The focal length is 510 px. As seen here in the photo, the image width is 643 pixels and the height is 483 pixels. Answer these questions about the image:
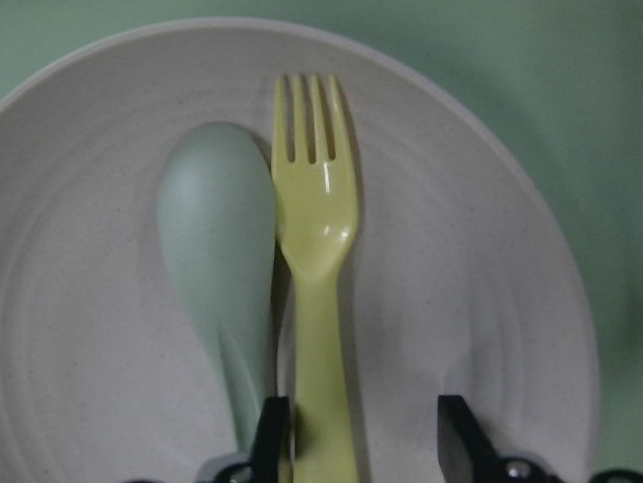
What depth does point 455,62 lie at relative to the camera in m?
0.153

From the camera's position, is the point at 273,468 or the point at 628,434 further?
the point at 628,434

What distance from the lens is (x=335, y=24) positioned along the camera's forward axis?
156 millimetres

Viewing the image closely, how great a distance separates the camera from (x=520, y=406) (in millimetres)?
142

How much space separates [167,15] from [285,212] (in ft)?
0.242

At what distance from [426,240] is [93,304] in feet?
0.350

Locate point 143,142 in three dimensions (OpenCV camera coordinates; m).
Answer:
(-0.054, -0.030, 0.155)

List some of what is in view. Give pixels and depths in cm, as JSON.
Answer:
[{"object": "spoon", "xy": [215, 229], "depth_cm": 14.6}, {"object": "plate", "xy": [465, 285], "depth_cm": 14.9}, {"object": "fork", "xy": [317, 229], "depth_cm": 15.2}]

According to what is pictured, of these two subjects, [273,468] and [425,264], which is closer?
[273,468]

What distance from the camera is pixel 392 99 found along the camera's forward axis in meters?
0.137

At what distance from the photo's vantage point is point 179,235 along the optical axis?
148mm

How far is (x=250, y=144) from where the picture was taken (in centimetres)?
15.2

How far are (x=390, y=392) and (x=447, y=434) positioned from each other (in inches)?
0.89

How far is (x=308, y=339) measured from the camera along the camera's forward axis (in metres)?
0.154

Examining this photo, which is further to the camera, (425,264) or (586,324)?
(425,264)

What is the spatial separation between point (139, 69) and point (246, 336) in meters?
0.082

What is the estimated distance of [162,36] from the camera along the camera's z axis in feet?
0.448

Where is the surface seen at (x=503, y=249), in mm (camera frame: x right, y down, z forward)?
(50, 2, 139)
